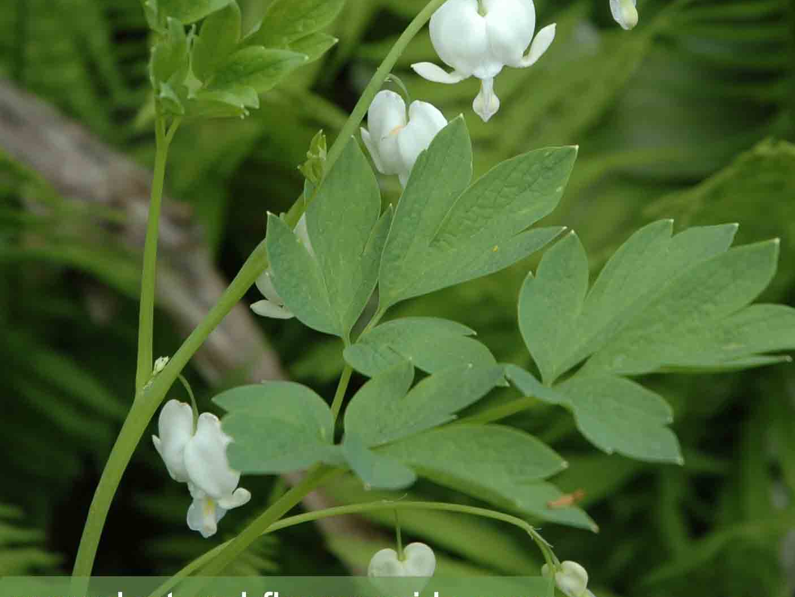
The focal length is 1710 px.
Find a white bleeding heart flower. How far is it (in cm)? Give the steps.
Pixel: (485, 39)
Opposite edges: (432, 81), (531, 1)
Span in pixels = √((531 − 432)² + (81 − 1)²) = 127 px
Physical span ≈ 3.0 cm
Distance = focal length × physical span ÷ span in pixels = 1710 × 3.0 ÷ 127 = 40.4 cm
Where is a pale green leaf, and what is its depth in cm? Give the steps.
Pixel: (492, 467)
Opposite edges: (387, 446), (593, 525)
Span in pixels = √((593 − 387)² + (525 − 446)²) = 221 px
Physical span ≈ 4.3 cm
Distance = focal length × physical span ÷ span in pixels = 1710 × 4.3 ÷ 221 = 33.3 cm
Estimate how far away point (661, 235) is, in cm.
36.6
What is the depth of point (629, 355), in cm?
35.6
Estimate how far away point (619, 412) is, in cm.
33.8
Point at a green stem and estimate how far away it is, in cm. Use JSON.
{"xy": [333, 154], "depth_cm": 37.4}
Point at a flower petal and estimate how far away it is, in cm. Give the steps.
Pixel: (210, 458)
Opposite edges: (203, 411), (216, 497)
Span in pixels = √((216 − 203)² + (497 − 411)²) = 87 px
Physical span ≈ 1.9 cm
Distance = focal length × physical span ÷ span in pixels = 1710 × 1.9 ÷ 87 = 37.3 cm
